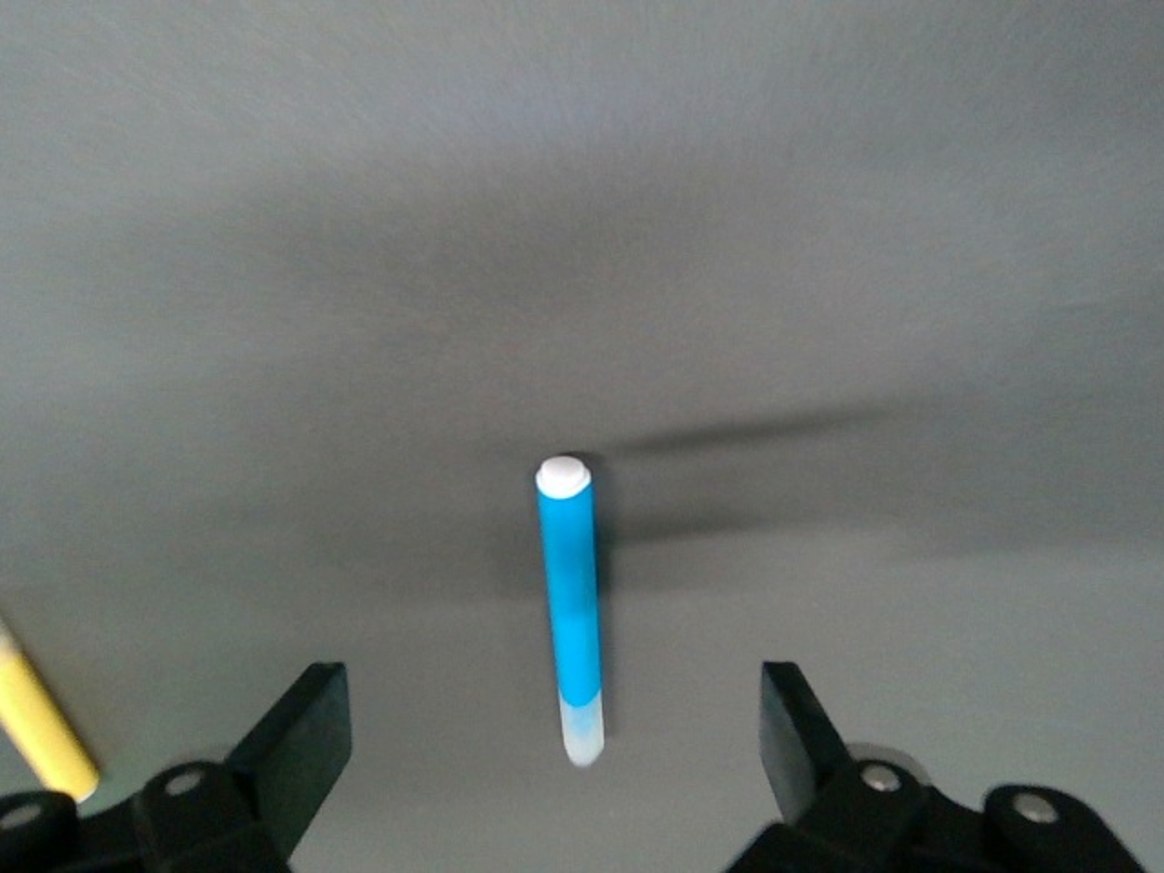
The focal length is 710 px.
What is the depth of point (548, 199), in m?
0.159
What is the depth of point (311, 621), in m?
0.243
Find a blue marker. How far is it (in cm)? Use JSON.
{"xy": [564, 477], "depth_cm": 19.2}
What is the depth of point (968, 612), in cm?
20.9
